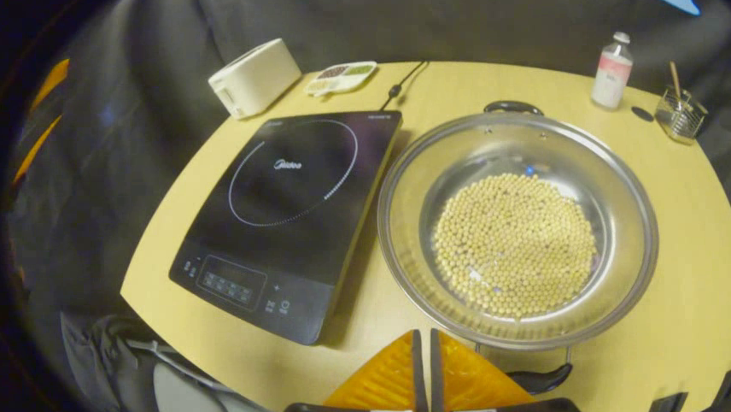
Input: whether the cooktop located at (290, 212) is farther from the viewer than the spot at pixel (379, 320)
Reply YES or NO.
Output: YES
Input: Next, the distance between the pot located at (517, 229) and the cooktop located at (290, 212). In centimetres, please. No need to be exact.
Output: 23 centimetres
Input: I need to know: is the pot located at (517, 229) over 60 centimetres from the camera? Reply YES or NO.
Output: NO
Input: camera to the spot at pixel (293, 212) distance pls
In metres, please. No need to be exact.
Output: 0.27 metres
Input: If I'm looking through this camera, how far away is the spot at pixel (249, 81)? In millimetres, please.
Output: 483 millimetres
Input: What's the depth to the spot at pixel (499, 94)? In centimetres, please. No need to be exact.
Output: 40 centimetres
